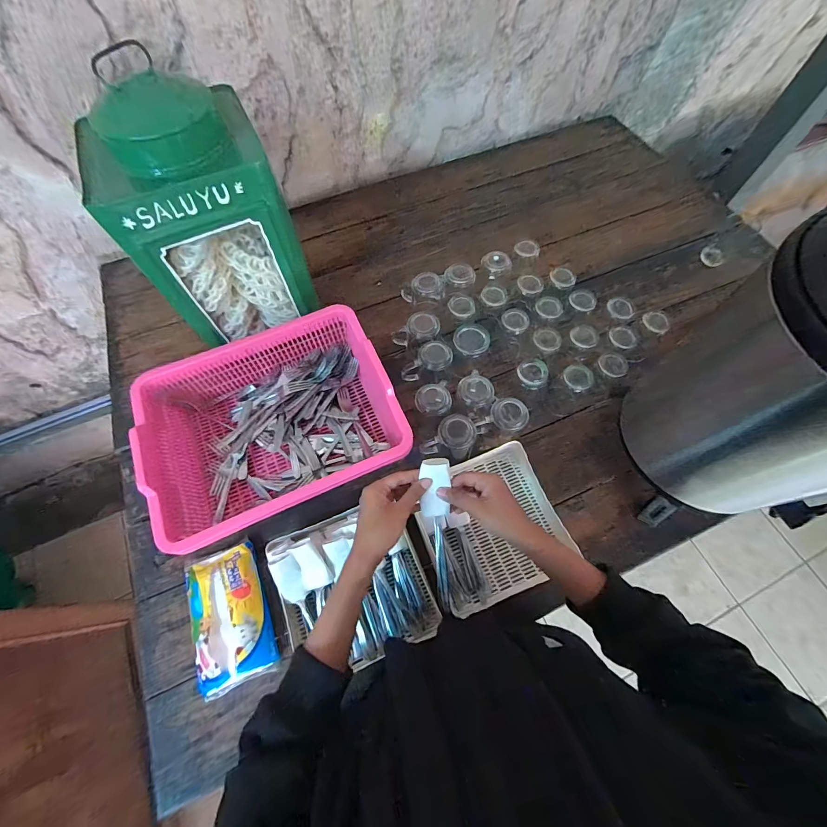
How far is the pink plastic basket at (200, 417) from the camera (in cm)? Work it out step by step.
Edges: (134, 479), (385, 369)
Actual size: about 46.8 cm
Size in pixels = sqrt((385 - 134)^2 + (479 - 369)^2) = 274 px
Focal length: about 360 px
Depth = focal length * actual size / size in pixels = 360 * 46.8 / 274 = 61.5 cm
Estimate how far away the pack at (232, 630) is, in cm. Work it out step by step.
Edges: (211, 556), (241, 682)
Actual size: about 19.2 cm
Size in pixels = sqrt((241 - 211)^2 + (682 - 556)^2) = 130 px
Depth = focal length * actual size / size in pixels = 360 * 19.2 / 130 = 53.2 cm
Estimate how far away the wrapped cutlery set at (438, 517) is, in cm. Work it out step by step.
Edges: (444, 458), (445, 609)
Actual size: about 19.2 cm
Size in pixels = sqrt((445 - 444)^2 + (609 - 458)^2) = 151 px
Depth = focal length * actual size / size in pixels = 360 * 19.2 / 151 = 45.8 cm
